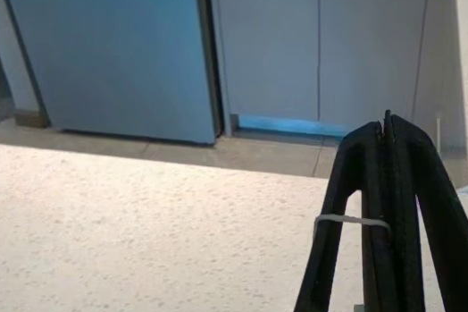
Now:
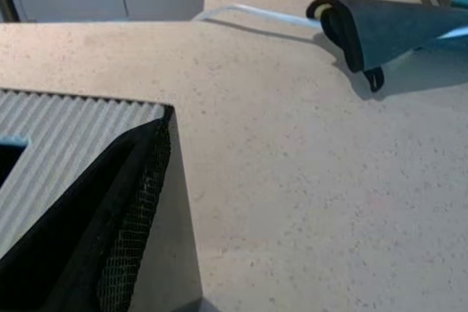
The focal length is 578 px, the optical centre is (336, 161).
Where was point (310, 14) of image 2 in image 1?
out of view
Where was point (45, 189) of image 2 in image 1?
out of view
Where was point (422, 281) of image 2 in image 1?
out of view
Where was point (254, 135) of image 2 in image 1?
out of view
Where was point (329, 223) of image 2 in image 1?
out of view
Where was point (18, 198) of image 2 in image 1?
out of view
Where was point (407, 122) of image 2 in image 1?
out of view
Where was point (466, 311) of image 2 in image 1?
out of view
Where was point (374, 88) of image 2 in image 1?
out of view
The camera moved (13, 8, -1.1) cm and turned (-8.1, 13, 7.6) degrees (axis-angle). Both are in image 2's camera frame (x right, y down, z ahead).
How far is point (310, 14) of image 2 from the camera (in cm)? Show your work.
Same point in image 1: out of view, so can't triangulate
Depth ≈ 52.8 cm
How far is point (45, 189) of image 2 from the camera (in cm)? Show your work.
Same point in image 1: out of view, so can't triangulate
Depth ≈ 20.9 cm
